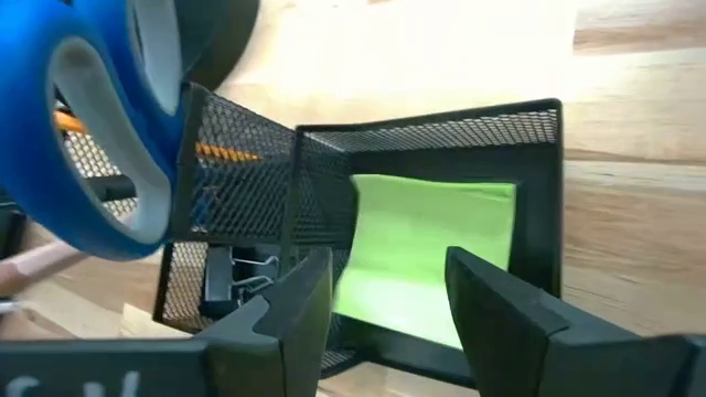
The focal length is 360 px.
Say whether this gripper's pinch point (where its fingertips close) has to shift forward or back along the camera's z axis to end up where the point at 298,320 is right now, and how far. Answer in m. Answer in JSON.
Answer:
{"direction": "back", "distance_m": 0.043}

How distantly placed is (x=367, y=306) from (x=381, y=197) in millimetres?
54

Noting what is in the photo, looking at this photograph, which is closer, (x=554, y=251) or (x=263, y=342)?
(x=263, y=342)

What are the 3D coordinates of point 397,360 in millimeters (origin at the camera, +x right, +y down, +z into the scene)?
(19, 76, 171)

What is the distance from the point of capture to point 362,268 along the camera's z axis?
0.184 m

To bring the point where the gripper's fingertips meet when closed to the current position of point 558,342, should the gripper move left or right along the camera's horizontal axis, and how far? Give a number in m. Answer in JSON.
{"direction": "right", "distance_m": 0.021}

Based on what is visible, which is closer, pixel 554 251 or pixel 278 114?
pixel 554 251

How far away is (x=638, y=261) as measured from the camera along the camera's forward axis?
0.446 ft

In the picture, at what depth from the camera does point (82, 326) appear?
1.027 feet

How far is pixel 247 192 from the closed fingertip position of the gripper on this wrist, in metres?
0.067

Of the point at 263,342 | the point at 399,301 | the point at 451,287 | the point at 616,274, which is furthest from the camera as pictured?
the point at 399,301

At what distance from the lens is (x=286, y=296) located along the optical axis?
0.238ft

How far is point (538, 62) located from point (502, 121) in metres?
0.060

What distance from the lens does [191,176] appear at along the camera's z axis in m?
0.116

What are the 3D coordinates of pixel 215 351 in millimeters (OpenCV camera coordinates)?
(-15, 15, 36)

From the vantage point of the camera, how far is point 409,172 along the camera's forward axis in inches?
7.15

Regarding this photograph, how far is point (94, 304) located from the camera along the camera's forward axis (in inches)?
12.22

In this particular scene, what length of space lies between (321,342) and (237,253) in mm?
144

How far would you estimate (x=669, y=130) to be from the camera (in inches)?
5.43

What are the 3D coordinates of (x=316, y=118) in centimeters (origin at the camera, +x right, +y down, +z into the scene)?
(-2.6, -5.1, 22.4)

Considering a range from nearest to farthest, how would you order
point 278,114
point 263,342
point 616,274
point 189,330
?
1. point 263,342
2. point 616,274
3. point 189,330
4. point 278,114

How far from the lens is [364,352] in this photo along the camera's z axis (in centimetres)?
17.9

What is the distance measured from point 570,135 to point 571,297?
68mm

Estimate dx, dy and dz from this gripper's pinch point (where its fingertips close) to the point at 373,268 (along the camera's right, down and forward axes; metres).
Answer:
(-0.003, 0.016, 0.073)

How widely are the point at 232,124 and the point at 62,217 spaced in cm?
7.5

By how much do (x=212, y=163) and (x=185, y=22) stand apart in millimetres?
204
